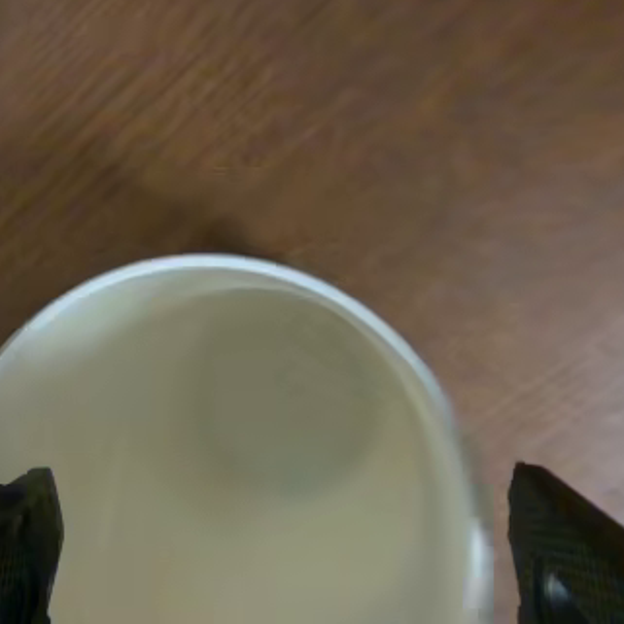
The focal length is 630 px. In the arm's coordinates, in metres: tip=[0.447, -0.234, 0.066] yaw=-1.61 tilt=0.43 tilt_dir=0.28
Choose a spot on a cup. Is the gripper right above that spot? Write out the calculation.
Cup: at (226, 407)
Spot straight below the gripper: (310, 398)
Gap right in the picture: about -0.023 m
Gap up in the picture: about -0.004 m
Picture right, in the arm's axes = (cos(yaw), sin(yaw)) = (cos(-1.61), sin(-1.61)) = (-0.039, -0.999)
Picture up, in the arm's axes = (-sin(yaw), cos(yaw)) = (0.999, -0.039)
Move = gap right * picture right + gap up * picture up = -0.023 * (-0.039, -0.999) + (-0.004) * (0.999, -0.039) = (-0.003, 0.023) m
Goal = tip + move = (0.447, -0.234) + (-0.003, 0.023) = (0.444, -0.211) m
Length of the move = sqrt((-0.003)^2 + 0.023^2) = 0.023 m
Lined up (within 0.02 m)? 0.023 >= 0.02, so no
